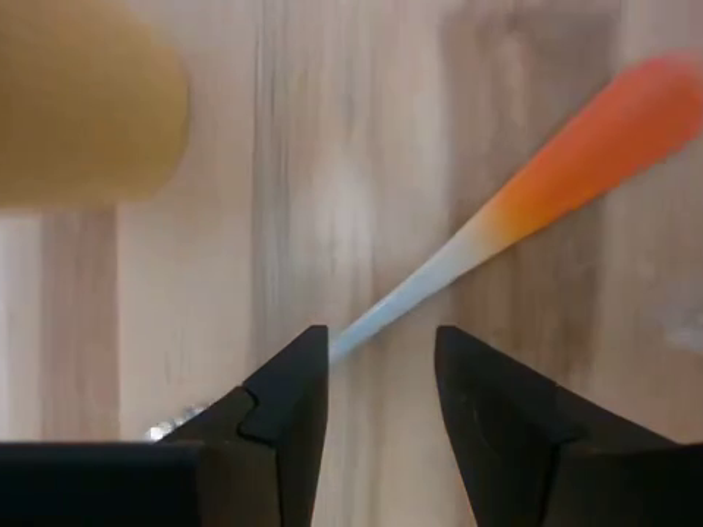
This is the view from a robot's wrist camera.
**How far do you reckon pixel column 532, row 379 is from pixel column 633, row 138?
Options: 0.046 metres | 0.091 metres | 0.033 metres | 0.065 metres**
0.065 metres

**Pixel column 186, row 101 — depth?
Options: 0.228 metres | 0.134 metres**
0.134 metres

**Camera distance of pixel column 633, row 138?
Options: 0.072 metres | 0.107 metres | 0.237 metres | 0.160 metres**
0.107 metres

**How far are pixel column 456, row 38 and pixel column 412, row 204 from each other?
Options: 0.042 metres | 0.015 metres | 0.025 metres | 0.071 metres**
0.042 metres

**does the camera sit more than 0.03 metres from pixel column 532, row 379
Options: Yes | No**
Yes

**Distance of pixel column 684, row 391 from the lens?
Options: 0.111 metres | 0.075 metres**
0.111 metres

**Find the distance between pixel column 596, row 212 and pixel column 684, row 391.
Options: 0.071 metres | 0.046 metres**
0.046 metres

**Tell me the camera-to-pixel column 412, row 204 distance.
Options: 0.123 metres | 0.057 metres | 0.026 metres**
0.123 metres

